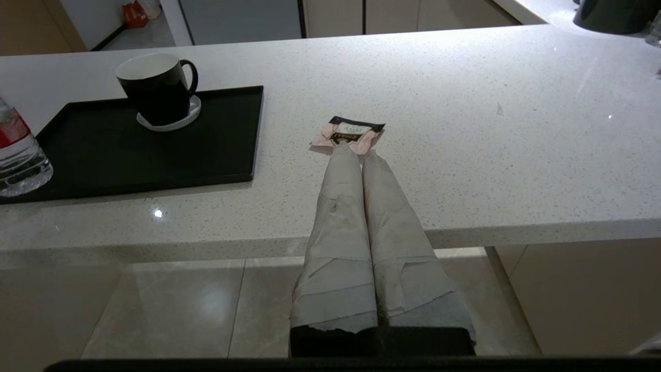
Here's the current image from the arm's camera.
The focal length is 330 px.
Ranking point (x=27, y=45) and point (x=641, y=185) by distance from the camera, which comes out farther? point (x=27, y=45)
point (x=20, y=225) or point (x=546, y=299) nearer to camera point (x=20, y=225)
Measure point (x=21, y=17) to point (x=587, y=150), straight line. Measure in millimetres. 2729
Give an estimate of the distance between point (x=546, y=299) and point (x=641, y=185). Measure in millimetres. 713
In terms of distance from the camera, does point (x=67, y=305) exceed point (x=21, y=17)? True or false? false
